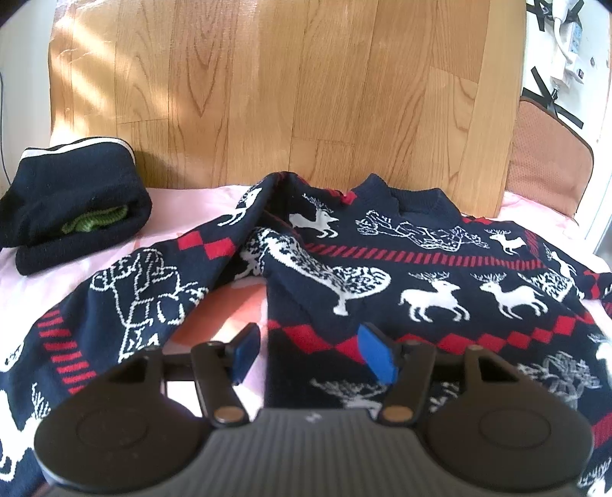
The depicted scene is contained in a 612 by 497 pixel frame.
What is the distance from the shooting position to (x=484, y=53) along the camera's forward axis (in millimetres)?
299

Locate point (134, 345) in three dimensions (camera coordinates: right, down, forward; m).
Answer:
(-0.100, 0.048, 0.135)

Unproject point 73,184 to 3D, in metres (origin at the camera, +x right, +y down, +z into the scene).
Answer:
(-0.246, -0.076, 0.214)

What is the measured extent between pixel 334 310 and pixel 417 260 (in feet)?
0.401

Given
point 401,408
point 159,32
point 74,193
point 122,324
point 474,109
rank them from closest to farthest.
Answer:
point 401,408 → point 122,324 → point 74,193 → point 159,32 → point 474,109

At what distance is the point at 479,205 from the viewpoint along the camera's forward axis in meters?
0.429

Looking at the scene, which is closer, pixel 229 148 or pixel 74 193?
pixel 74 193

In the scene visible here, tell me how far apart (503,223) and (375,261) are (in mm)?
275

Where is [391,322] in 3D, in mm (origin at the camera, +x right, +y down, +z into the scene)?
(54, 44, 194)

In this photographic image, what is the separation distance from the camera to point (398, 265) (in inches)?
10.14

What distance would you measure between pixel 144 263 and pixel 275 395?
122 mm

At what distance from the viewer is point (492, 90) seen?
332mm

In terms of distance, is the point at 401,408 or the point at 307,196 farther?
the point at 307,196

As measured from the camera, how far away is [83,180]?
0.220 metres

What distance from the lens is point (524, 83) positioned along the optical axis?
32.8 cm

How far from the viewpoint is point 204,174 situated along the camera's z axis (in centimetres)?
38.2

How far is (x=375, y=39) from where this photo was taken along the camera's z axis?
29.8 centimetres

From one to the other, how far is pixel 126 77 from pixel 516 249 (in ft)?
1.935

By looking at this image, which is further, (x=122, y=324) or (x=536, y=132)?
(x=536, y=132)

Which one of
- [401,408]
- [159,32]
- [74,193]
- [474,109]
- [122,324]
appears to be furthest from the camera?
[474,109]

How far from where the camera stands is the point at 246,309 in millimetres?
190

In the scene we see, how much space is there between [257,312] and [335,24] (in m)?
0.355

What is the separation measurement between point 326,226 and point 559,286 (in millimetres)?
298
